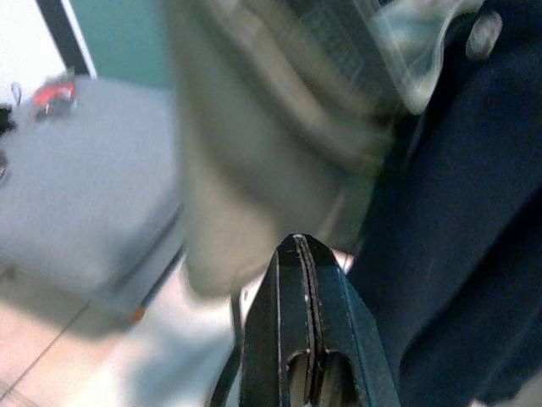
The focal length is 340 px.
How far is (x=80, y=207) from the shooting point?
0.595 m

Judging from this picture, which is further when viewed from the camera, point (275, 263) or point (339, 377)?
point (275, 263)

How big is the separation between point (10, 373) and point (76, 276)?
437 millimetres

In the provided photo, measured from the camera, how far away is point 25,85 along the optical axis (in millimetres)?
908

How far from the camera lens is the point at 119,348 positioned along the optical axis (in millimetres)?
783

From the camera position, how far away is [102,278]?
0.541 metres

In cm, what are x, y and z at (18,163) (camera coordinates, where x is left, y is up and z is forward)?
(50.4, 6.4, 67.8)

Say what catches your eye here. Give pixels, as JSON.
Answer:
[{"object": "beige garment", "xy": [255, 153]}]

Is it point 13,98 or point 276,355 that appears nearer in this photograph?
point 276,355

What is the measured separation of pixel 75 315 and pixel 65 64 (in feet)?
2.297

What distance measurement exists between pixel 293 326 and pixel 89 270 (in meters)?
0.552

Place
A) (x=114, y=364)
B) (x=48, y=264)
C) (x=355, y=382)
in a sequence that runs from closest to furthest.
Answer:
(x=355, y=382)
(x=48, y=264)
(x=114, y=364)

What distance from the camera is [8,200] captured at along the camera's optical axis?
1.975 ft

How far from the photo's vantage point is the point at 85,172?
659 mm

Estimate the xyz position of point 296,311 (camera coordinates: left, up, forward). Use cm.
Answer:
(-0.5, -2.5, 7.3)

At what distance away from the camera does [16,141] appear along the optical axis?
28.88 inches

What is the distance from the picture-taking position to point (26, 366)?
2.475 feet

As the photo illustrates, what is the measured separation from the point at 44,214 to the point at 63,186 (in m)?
0.069
